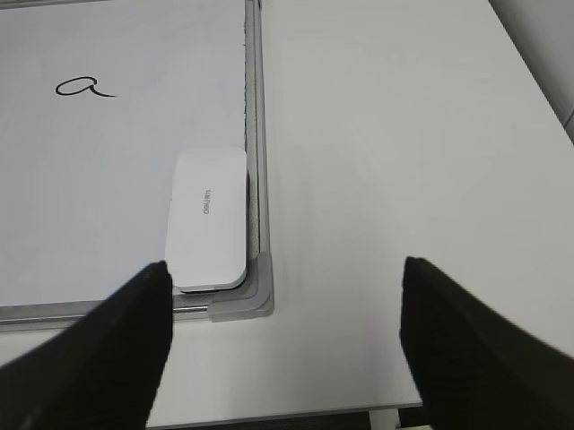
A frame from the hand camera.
direct distance the spot at [444, 382]–the white table near [404, 134]: 36.4 cm
more distant: the spot at [262, 174] or the spot at [444, 382]: the spot at [262, 174]
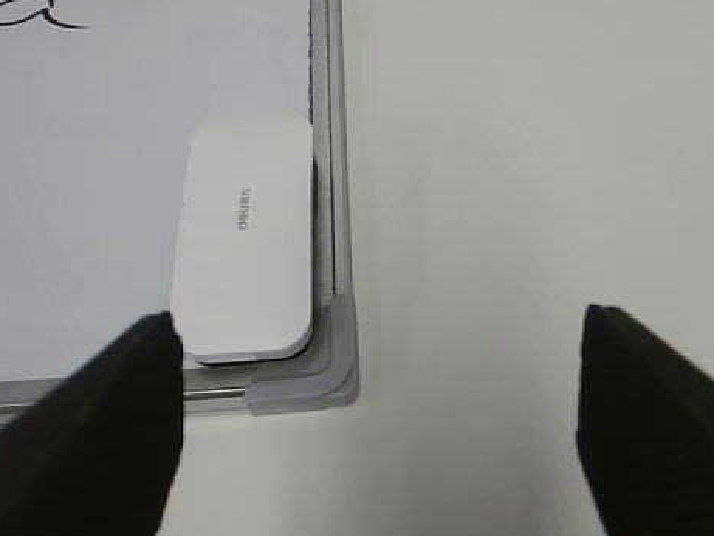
direct distance the blackboard near [330, 93]–the spot at [44, 499]: 36.9 cm
more distant: the spot at [212, 285] or the spot at [631, 14]: the spot at [631, 14]
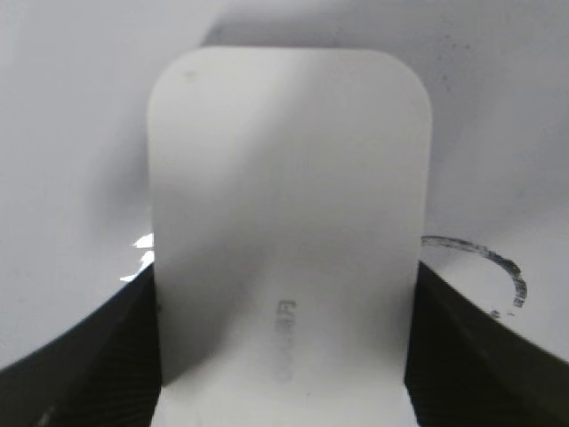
direct distance the spot at [69, 136]–the eraser near [286, 231]: 8.0 cm
more distant: the spot at [69, 136] or the eraser near [286, 231]: the spot at [69, 136]
